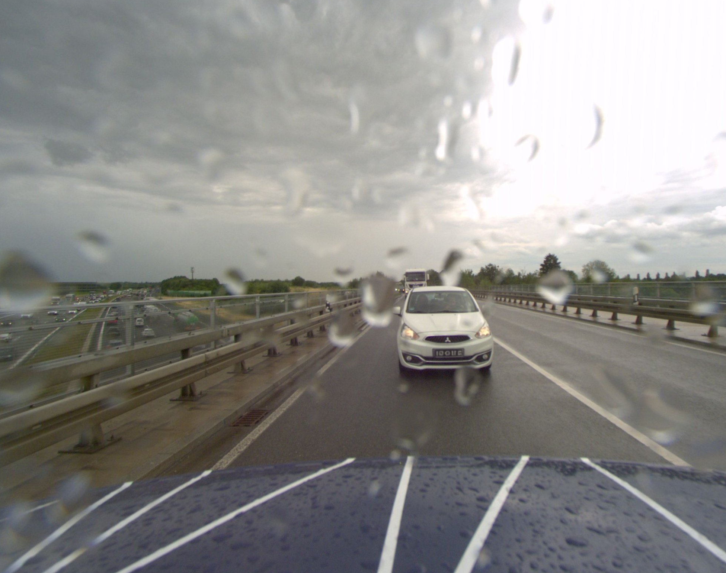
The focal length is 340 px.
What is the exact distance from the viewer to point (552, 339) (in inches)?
348

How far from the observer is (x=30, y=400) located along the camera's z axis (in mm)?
2956

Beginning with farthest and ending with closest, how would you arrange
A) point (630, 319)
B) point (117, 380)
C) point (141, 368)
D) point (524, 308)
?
point (524, 308), point (630, 319), point (141, 368), point (117, 380)

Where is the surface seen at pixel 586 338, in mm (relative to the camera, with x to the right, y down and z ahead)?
(6256, 1462, 8660)

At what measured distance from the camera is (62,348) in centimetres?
452

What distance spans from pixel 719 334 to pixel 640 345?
1.86 meters

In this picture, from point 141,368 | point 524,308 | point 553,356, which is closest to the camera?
point 141,368

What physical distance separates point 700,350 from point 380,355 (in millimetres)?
7134

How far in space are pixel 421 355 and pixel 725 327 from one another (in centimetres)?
710

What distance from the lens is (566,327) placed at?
10926mm

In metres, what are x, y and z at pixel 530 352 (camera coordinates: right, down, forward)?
(3.91, 1.54, 7.36)

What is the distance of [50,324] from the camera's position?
423cm

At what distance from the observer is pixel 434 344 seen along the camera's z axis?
5.56 metres

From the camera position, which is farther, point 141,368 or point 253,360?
point 253,360

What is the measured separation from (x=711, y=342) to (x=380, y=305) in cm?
2047

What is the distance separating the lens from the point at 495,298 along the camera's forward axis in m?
29.3

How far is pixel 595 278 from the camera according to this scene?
68593 mm

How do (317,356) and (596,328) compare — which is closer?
(317,356)

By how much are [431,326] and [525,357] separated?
2.64 meters

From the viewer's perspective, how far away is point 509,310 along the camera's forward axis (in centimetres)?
1888

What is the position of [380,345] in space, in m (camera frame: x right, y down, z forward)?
(0.55, 1.63, 9.39)

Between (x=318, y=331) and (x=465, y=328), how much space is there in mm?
5000

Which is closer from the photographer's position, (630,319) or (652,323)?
(652,323)
